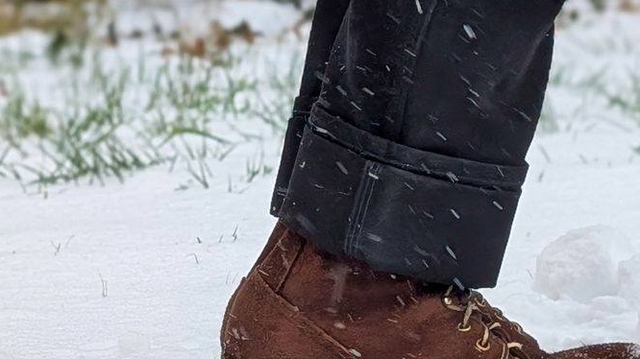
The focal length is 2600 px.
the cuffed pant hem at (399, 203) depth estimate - 1.53 m
